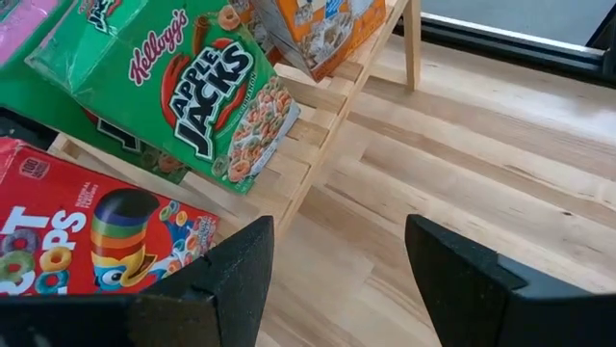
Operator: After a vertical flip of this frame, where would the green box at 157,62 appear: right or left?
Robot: left
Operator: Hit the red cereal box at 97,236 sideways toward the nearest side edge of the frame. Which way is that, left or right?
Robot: left
